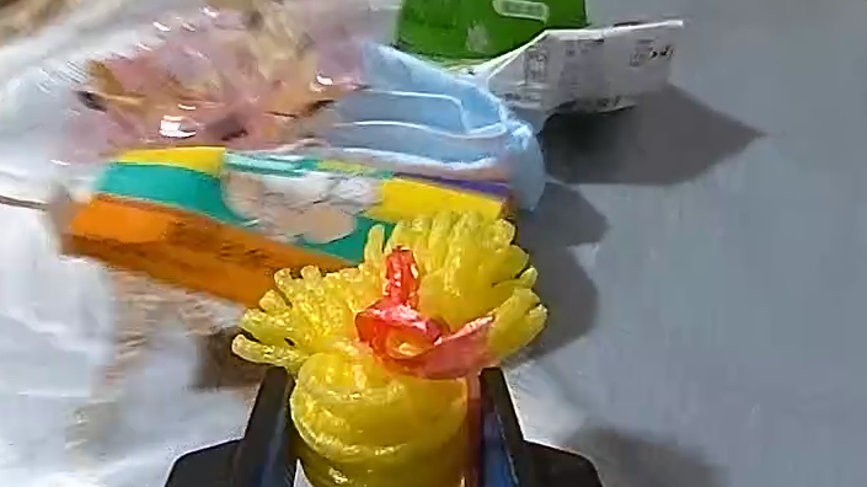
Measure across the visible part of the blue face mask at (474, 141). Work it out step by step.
Physical size ≈ 6.0 cm
Edge pixels: (349, 95), (543, 167)
Apparent size = √((543 − 349)² + (167 − 95)²) = 207 px
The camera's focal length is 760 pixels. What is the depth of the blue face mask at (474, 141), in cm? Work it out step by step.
Distance = focal length × physical size / apparent size = 760 × 6.0 / 207 = 22.0 cm
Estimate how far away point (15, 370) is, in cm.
19.8
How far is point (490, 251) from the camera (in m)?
0.123
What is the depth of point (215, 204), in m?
0.185
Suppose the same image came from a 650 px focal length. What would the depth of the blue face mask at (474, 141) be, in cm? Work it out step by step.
Distance = focal length × physical size / apparent size = 650 × 6.0 / 207 = 18.8 cm
